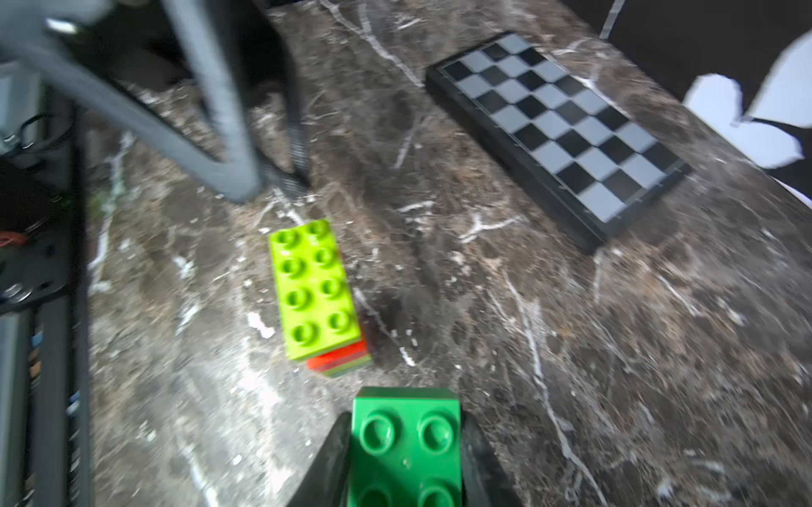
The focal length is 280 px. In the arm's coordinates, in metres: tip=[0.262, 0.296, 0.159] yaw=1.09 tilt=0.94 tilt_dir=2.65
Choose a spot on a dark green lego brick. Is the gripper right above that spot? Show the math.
Dark green lego brick: at (406, 439)
Spot straight below the gripper: (403, 423)
Offset right in the picture ≈ 0.001 m
Offset up in the picture ≈ -0.003 m
Picture right, in the arm's axes = (cos(yaw), sin(yaw)) = (cos(1.09), sin(1.09)) = (0.462, 0.887)
Picture up, in the arm's axes = (-sin(yaw), cos(yaw)) = (-0.887, 0.462)
Move = offset right * picture right + offset up * picture up = 0.001 * (0.462, 0.887) + (-0.003) * (-0.887, 0.462) = (0.003, 0.000) m
Target = tip + move = (0.262, 0.296) + (0.003, 0.000) = (0.265, 0.296) m
Length of the move = sqrt(0.003^2 + 0.000^2) = 0.003 m
Lined up (within 0.02 m)? 0.003 < 0.02, so yes
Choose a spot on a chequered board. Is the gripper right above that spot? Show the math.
Chequered board: at (561, 132)
Spot straight below the gripper: (403, 423)
Offset right in the picture ≈ 0.173 m
Offset up in the picture ≈ 0.264 m
Picture right, in the arm's axes = (cos(yaw), sin(yaw)) = (cos(1.09), sin(1.09)) = (0.462, 0.887)
Picture up, in the arm's axes = (-sin(yaw), cos(yaw)) = (-0.887, 0.462)
Move = offset right * picture right + offset up * picture up = 0.173 * (0.462, 0.887) + 0.264 * (-0.887, 0.462) = (-0.154, 0.275) m
Target = tip + move = (0.262, 0.296) + (-0.154, 0.275) = (0.108, 0.571) m
Length of the move = sqrt((-0.154)^2 + 0.275^2) = 0.315 m
Lined up (within 0.02 m)? 0.315 >= 0.02, so no
